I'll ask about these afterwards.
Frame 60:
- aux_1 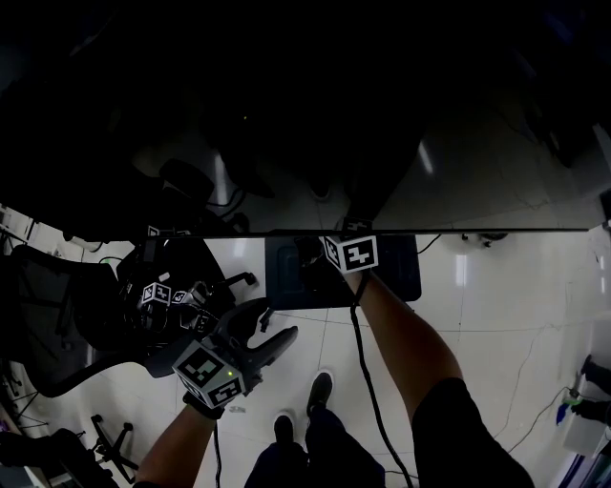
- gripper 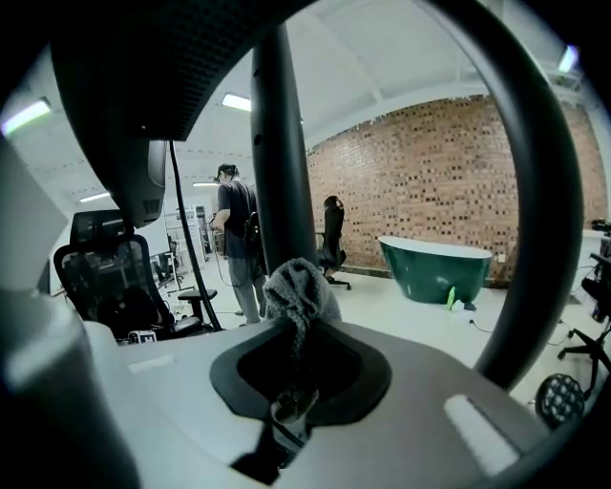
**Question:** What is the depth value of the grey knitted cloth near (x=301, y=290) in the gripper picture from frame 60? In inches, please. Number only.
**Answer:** 3.8

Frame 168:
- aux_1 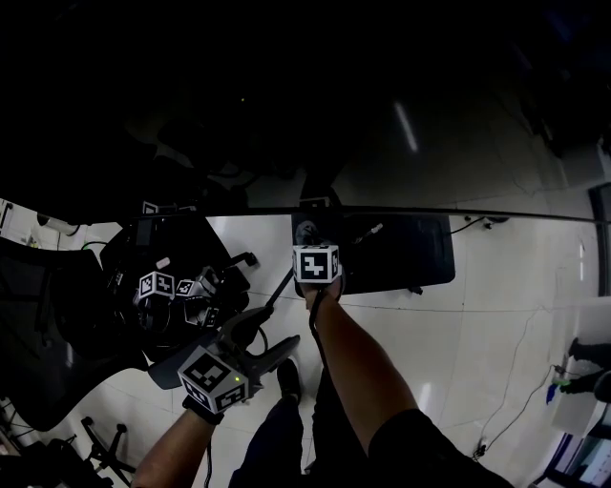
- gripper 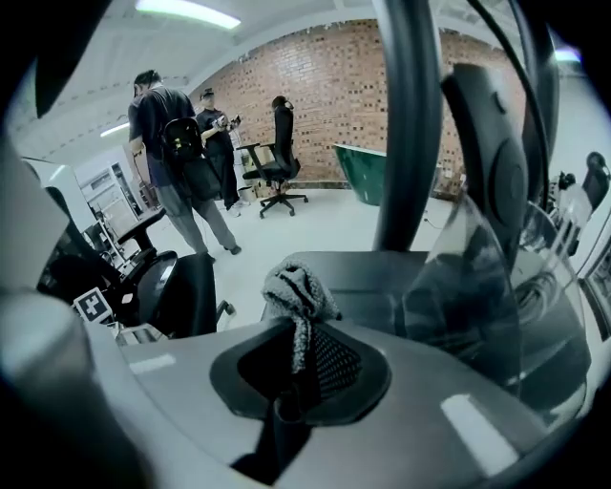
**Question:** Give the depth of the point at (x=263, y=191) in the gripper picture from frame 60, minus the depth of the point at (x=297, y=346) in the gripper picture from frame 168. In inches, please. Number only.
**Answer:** 1.2

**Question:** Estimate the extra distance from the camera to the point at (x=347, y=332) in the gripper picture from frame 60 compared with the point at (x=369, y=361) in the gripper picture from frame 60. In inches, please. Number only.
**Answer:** 1.1

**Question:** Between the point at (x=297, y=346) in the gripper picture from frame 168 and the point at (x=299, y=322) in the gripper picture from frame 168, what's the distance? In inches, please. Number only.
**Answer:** 0.7

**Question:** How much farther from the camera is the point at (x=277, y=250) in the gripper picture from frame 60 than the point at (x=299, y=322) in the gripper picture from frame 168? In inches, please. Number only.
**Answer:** 1.1

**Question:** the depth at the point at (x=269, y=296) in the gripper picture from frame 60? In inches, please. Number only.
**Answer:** 3.7

